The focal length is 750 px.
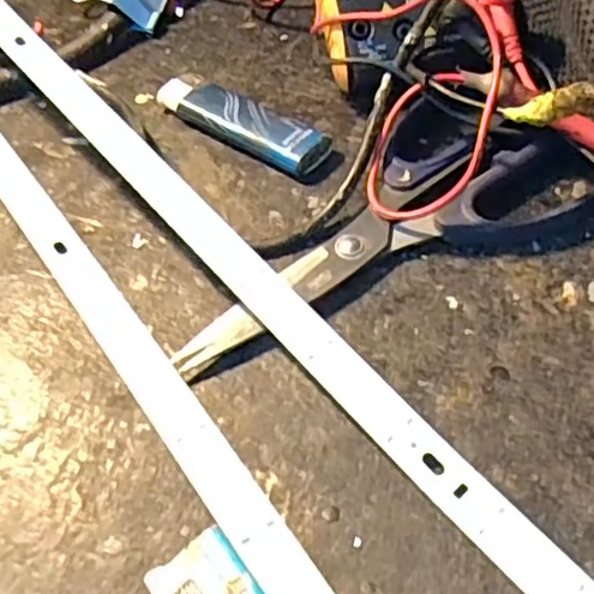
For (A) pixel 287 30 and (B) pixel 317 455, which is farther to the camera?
(A) pixel 287 30

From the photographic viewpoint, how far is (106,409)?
0.239 meters

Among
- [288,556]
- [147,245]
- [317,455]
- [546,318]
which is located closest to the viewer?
[288,556]

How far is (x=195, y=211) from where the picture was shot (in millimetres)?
260

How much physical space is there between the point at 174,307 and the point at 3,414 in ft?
0.212

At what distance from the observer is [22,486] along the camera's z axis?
22.2 centimetres

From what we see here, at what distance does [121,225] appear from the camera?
0.289m

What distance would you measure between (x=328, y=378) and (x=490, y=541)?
0.204 ft

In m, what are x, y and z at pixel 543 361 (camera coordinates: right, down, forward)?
(0.078, 0.020, 0.242)

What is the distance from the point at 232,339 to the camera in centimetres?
24.4

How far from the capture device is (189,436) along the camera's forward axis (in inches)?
8.69

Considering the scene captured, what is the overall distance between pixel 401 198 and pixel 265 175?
0.186ft

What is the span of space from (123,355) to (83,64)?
179mm

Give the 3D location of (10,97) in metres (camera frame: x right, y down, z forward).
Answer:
(-0.134, -0.093, 0.336)

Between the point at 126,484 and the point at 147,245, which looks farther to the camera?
the point at 147,245

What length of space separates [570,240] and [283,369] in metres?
0.114

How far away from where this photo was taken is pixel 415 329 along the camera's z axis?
0.825ft

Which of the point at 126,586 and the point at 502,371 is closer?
the point at 126,586

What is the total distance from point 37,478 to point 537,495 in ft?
0.466

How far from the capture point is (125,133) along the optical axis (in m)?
0.277

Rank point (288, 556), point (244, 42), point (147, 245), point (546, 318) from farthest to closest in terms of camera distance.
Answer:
point (244, 42) → point (147, 245) → point (546, 318) → point (288, 556)

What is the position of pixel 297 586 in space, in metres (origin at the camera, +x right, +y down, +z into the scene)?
(0.000, 0.072, 0.200)

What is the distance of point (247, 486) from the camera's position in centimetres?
21.4
